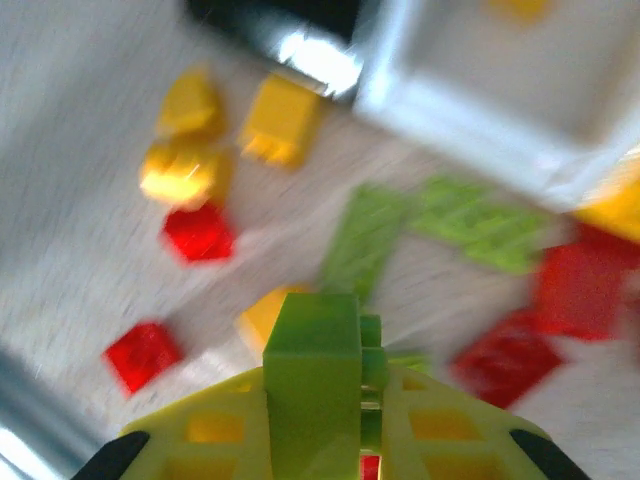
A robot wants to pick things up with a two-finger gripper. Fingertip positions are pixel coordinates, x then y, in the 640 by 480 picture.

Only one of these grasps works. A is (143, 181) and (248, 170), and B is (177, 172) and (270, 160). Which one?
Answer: A

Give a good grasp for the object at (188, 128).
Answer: [[150, 194], [241, 181]]

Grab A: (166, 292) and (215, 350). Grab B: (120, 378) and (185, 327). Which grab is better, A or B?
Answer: B

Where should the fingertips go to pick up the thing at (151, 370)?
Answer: [[108, 388], [197, 316]]

